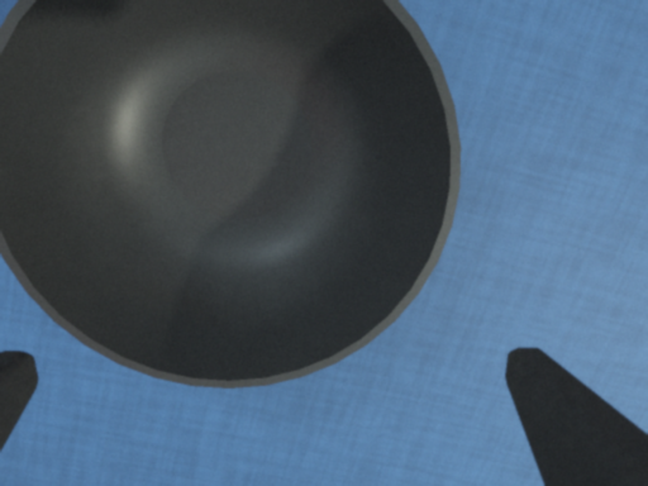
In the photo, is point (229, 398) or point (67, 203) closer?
point (67, 203)

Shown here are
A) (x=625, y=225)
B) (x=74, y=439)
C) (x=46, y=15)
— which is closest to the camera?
(x=46, y=15)

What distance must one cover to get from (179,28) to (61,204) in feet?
0.228

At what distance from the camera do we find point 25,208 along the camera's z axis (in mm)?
182

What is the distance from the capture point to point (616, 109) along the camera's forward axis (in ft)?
0.735

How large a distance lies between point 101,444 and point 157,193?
4.83 inches

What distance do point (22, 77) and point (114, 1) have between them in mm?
34

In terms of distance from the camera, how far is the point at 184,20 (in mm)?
192

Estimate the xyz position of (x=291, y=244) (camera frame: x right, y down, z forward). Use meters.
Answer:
(-0.012, 0.001, 0.226)

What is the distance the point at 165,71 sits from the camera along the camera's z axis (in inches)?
8.06

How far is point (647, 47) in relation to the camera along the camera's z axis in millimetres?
217

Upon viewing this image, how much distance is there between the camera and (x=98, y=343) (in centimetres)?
18.6

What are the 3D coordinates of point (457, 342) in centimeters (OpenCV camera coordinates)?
(5.8, 4.3, 25.6)

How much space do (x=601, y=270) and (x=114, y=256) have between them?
193 mm

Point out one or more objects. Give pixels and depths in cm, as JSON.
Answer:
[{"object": "bowl", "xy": [223, 177], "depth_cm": 22.1}]

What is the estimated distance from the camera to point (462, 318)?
0.252 meters

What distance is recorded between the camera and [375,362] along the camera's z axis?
25.7 centimetres

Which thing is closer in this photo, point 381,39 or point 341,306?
point 381,39
